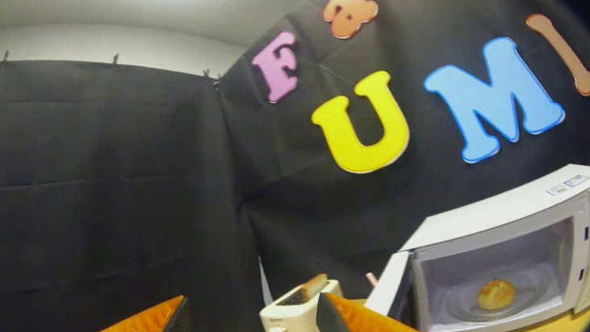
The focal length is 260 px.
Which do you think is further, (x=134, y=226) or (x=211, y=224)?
(x=211, y=224)

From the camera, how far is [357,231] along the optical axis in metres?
0.776

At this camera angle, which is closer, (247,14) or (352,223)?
(352,223)

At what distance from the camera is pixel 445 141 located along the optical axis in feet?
2.022

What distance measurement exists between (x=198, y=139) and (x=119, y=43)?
3.889 feet

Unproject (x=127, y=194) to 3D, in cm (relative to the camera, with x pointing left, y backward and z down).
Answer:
(55.8, -75.3, 9.7)

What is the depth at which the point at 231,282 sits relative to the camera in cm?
85.9

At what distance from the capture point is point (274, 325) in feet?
1.404

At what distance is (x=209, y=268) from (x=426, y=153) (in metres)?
0.819

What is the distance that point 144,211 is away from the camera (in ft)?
2.528

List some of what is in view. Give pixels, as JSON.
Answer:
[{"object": "open microwave", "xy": [535, 216]}, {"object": "bun", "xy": [497, 293]}]

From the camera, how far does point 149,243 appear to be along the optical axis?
0.732 m

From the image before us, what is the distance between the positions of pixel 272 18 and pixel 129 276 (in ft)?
7.591

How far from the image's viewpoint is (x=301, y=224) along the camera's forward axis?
35.70 inches

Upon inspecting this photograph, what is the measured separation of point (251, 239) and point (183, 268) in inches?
11.98

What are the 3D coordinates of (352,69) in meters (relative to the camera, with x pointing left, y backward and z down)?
(-0.198, -0.800, -0.363)

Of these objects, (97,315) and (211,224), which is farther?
(211,224)

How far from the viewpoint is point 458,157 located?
594mm
